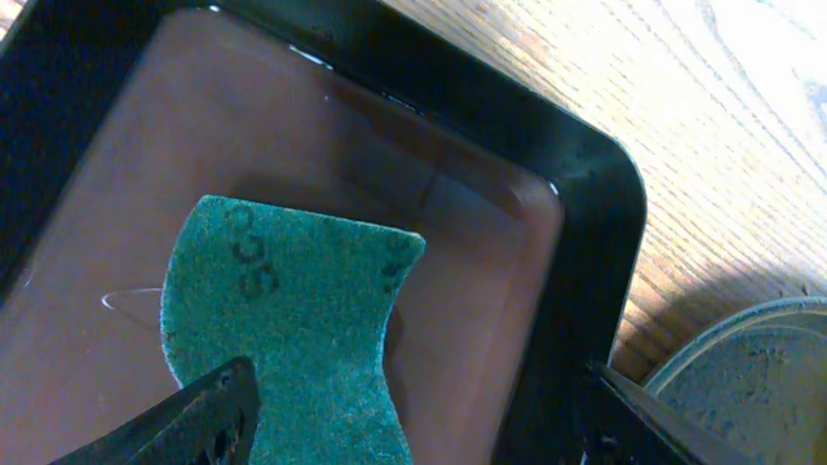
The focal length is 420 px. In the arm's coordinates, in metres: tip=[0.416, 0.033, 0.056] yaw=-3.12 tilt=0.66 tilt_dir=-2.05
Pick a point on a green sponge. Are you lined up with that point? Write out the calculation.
Green sponge: at (297, 322)
Spot straight below the gripper: (369, 353)
Error right in the picture ~ -0.023 m
Error up in the picture ~ 0.010 m
Picture right, in the arm's axes = (cos(yaw), sin(yaw)) = (cos(-3.12), sin(-3.12)) = (-1.000, -0.022)
Picture up, in the arm's axes = (-sin(yaw), cos(yaw)) = (0.022, -1.000)
Move = error right * picture right + error up * picture up = -0.023 * (-1.000, -0.022) + 0.010 * (0.022, -1.000) = (0.023, -0.009) m
Target = tip + move = (0.416, 0.033) + (0.023, -0.009) = (0.439, 0.024) m
Distance to move = sqrt(0.023**2 + (-0.009)**2) = 0.025 m
Lined up (within 0.02 m)? 0.025 >= 0.02, so no
